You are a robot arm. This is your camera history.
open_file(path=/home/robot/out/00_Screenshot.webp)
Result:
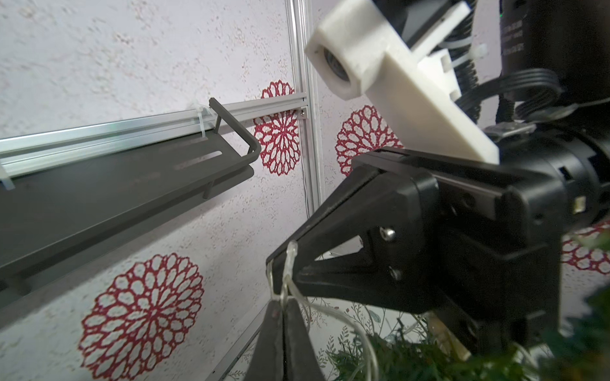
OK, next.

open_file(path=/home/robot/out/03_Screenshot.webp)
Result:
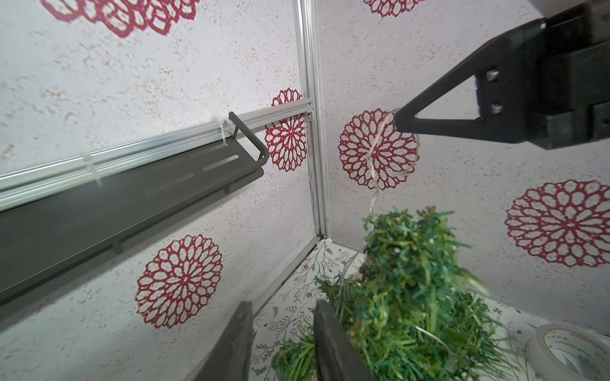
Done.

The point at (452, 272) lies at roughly 10.5 centimetres from the camera.
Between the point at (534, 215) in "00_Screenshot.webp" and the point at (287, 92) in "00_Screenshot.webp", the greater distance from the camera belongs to the point at (287, 92) in "00_Screenshot.webp".
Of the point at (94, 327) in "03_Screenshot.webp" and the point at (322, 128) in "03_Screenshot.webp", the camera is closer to the point at (94, 327) in "03_Screenshot.webp".
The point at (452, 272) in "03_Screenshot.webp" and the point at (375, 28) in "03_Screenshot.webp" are 54.5 centimetres apart.
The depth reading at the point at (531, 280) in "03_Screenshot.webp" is 51.0 centimetres.
